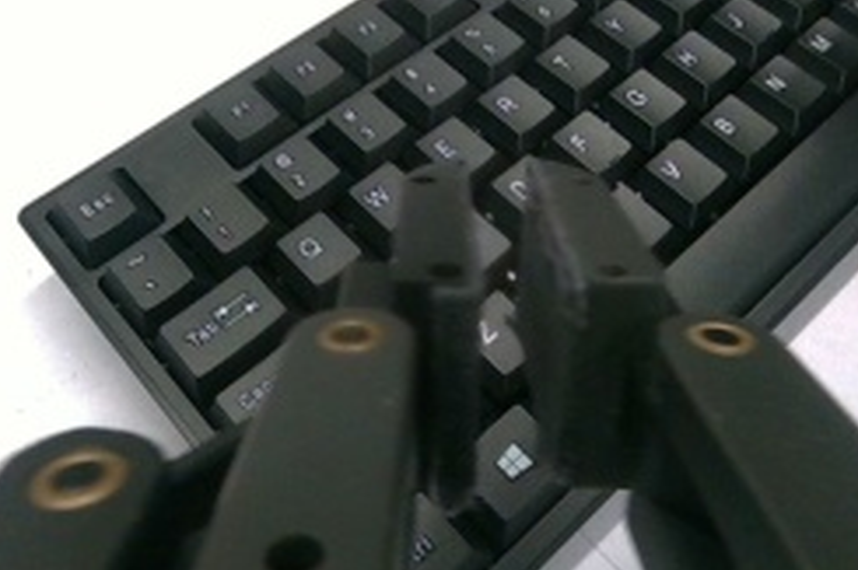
Q1. If the space bar at x=789, y=211 tows the Shift key at x=222, y=333 behind it, which way is the pair heading in the image, left or right?
A1. Right

Q2. With the gripper at the image centre, which of its sides is less likely to bump the keyboard at x=733, y=40, left or right?
A2. Left

